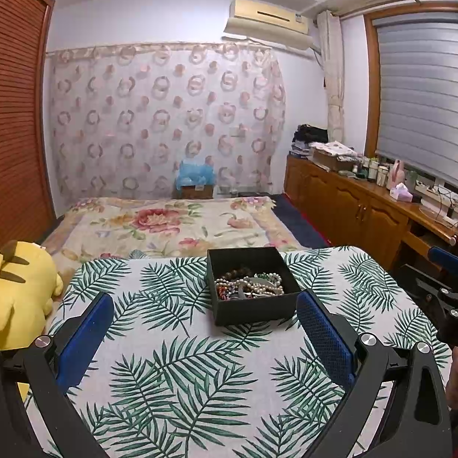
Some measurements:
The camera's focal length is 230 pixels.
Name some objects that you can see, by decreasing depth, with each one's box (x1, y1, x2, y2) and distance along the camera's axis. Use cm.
1. cardboard box: [175, 185, 213, 199], 201.0 cm
2. patterned curtain: [50, 43, 285, 204], 181.7 cm
3. cardboard box: [312, 149, 354, 172], 160.0 cm
4. wooden cabinet: [330, 182, 368, 246], 142.7 cm
5. pink bottle: [387, 159, 405, 190], 116.1 cm
6. wooden cabinet: [360, 199, 408, 269], 111.9 cm
7. floral bedspread: [44, 197, 303, 282], 109.2 cm
8. black box: [207, 247, 301, 326], 40.3 cm
9. floral bedspread: [50, 247, 450, 458], 23.1 cm

